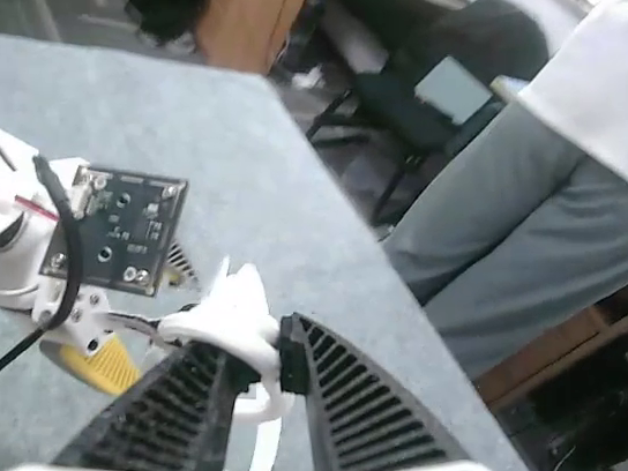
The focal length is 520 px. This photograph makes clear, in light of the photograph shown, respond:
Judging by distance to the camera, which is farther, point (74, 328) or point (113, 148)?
point (113, 148)

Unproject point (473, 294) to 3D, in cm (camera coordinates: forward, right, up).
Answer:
(99.9, 30.2, -11.3)

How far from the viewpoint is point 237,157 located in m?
0.693

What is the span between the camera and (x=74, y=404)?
0.385 metres

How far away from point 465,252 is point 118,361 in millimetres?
831

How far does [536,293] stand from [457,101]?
1181 mm

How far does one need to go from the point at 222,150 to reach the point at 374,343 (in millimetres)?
315

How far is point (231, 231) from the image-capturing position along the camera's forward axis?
593 millimetres

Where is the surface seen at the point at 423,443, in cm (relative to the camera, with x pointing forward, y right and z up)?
(8.7, 1.8, -3.4)

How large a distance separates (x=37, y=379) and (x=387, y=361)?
0.347 meters

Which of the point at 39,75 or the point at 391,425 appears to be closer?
the point at 391,425

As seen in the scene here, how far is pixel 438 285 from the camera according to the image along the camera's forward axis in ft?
3.471

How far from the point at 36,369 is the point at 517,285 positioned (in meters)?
0.795

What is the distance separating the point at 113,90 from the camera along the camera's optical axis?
658 millimetres

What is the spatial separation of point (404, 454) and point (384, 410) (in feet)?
0.037

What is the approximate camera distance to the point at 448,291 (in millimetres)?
1047

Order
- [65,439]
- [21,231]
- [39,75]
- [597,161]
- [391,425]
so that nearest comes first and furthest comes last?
1. [391,425]
2. [21,231]
3. [65,439]
4. [39,75]
5. [597,161]

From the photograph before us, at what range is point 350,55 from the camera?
8.457ft

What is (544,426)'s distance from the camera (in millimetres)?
1721

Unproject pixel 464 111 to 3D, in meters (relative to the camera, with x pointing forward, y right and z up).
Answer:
(1.939, 0.552, 0.455)

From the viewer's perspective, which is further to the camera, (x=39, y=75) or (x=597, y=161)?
(x=597, y=161)

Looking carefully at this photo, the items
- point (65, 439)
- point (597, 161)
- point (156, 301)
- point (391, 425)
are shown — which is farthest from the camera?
point (597, 161)

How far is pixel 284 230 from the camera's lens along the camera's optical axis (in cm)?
64.4
